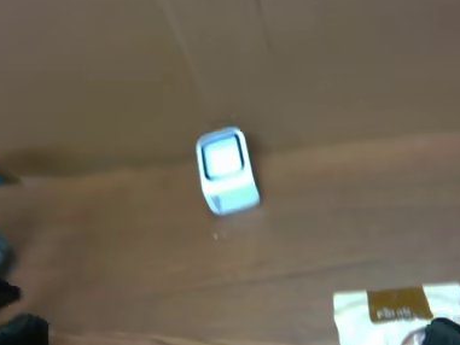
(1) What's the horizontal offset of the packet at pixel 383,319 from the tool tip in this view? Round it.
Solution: Right 7 inches.
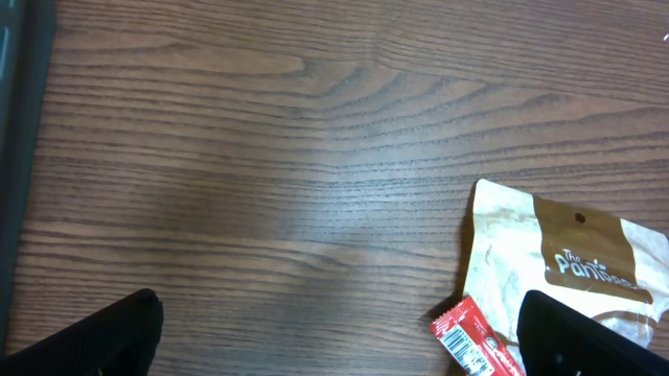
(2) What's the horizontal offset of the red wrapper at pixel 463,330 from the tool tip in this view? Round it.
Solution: Right 3 inches.
